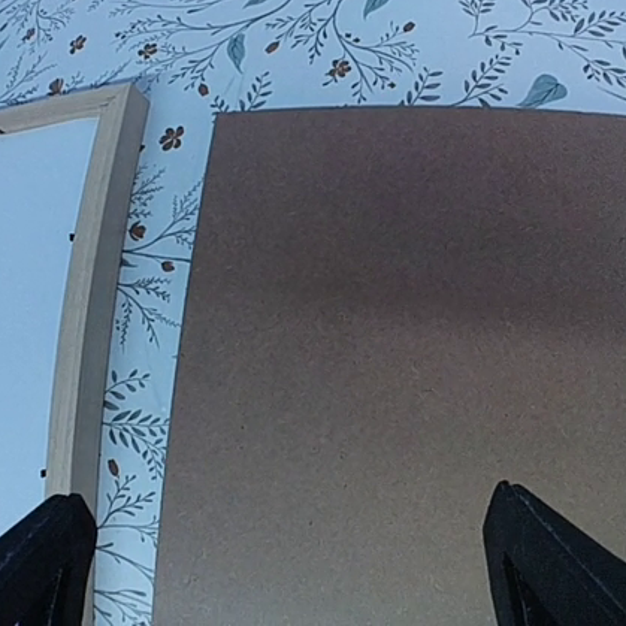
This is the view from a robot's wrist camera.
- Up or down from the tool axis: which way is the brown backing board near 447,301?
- down
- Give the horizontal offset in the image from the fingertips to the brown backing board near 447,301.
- right 0.078 meters
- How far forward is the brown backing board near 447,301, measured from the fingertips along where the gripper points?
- 0.138 meters
